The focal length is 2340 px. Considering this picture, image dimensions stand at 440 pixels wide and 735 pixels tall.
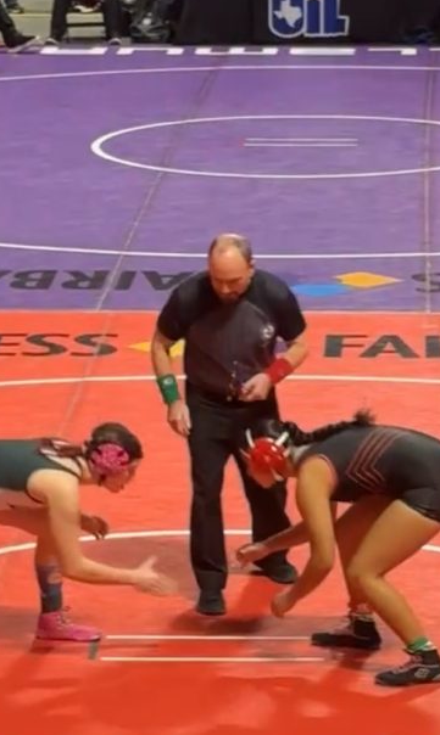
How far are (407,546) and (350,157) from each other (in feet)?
36.7

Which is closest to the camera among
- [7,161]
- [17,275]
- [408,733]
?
[408,733]

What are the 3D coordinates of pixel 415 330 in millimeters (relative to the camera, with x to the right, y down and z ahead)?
(1250, -237, 15075)

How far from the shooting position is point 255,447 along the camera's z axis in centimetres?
955

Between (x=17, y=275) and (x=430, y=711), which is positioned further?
(x=17, y=275)

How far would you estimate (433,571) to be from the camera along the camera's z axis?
10949 millimetres

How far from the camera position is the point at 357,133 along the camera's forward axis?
21377mm

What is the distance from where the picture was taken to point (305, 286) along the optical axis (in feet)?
53.0

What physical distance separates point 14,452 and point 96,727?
3.83 feet

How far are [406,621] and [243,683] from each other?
75cm

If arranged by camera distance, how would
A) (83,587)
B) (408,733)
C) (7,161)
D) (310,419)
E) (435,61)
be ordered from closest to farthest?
(408,733)
(83,587)
(310,419)
(7,161)
(435,61)

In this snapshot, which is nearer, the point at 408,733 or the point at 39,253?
the point at 408,733

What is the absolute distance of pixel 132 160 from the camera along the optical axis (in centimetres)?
2030

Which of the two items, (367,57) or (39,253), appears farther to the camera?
(367,57)

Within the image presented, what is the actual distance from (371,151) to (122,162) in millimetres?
2194

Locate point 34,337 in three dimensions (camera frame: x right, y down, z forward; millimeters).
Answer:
(-1187, -191, 15031)

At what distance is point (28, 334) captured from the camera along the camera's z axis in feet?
49.6

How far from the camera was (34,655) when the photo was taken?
10.0 metres

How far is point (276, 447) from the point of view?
948cm

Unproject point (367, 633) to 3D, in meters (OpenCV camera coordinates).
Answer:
(0.64, 1.15, 10.06)

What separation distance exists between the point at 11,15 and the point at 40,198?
10864 millimetres

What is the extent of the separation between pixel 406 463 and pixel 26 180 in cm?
1064

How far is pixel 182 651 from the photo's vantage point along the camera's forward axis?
33.2ft
